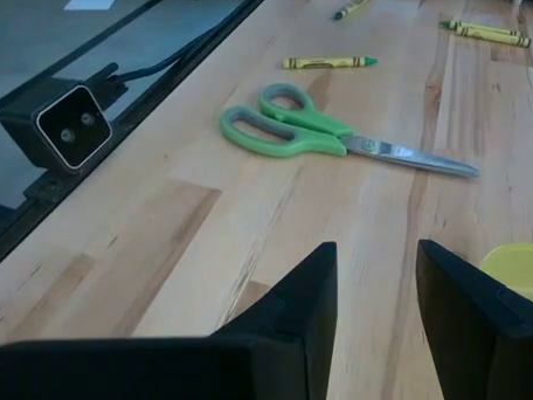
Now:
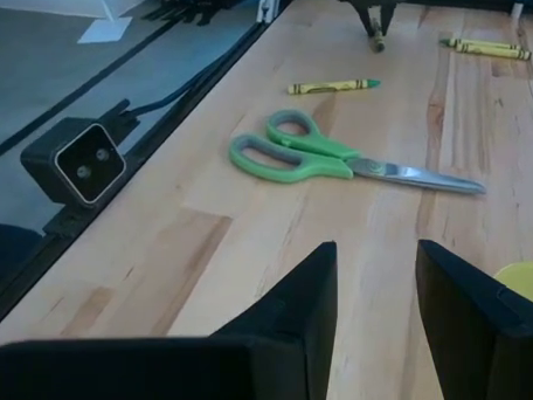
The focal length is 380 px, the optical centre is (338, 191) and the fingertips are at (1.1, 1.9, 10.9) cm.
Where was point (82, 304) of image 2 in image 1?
[62, 272]
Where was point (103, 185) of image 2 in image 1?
[88, 151]
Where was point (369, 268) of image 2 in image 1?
[360, 245]
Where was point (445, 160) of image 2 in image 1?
[440, 142]
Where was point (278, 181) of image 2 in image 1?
[269, 156]
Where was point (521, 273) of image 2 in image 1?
[511, 255]
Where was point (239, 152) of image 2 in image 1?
[230, 124]
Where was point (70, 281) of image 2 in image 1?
[50, 248]
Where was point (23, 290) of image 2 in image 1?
[1, 255]
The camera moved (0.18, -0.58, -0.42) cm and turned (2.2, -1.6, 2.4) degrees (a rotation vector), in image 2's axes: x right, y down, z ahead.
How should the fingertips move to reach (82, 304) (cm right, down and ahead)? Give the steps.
In image 1: (62, 272)
Lens distortion: small
Without the rotation = (62, 272) rotated by (-2.2, 1.6, -2.4) degrees = (79, 297)
Parallax in y = 297 − 304 = -7 px, too small to triangulate
Depth by eye ≈ 21.3 cm
Right of the camera ≈ -14.6 cm
Down from the camera ≈ 6.4 cm
Offset = (right, down, depth) − fingertips = (-14.6, 6.4, 21.3) − (1.1, 1.9, 10.9) = (-15.7, 4.5, 10.4) cm
Would closing now pinch that exact spot? no
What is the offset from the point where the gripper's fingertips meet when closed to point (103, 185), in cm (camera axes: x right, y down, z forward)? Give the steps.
In image 1: (88, 151)
Lens distortion: small
Without the rotation = (88, 151) rotated by (-2.2, 1.6, -2.4) degrees = (102, 176)
Parallax in y = 176 − 185 = -9 px, too small to triangulate
Depth by eye ≈ 26.2 cm
Right of the camera ≈ -16.4 cm
Down from the camera ≈ -0.4 cm
Offset = (right, down, depth) − fingertips = (-16.4, -0.4, 26.2) − (1.1, 1.9, 10.9) = (-17.5, -2.3, 15.3) cm
Would closing now pinch that exact spot? no
